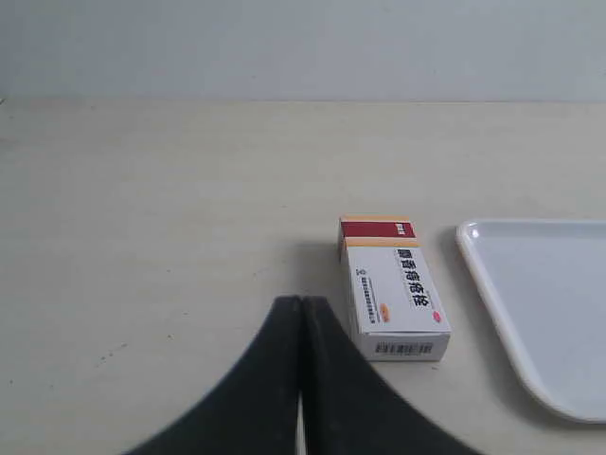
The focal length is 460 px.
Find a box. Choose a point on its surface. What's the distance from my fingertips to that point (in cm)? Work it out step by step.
Where the fingertips would meet: pixel (307, 330), depth: about 12.0 cm
Box: pixel (394, 289), depth: about 32.9 cm
Forward = object depth - fingertip depth = 32.9 - 12.0 = 20.9 cm
Right of the fingertips: about 6.4 cm
Down from the fingertips: about 2.7 cm
Total distance = sqrt(forward^2 + right^2 + down^2) = sqrt(20.9^2 + 6.4^2 + 2.7^2) = 22.0 cm
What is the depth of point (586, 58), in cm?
65.3
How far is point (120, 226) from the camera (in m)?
0.431
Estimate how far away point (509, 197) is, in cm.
48.5
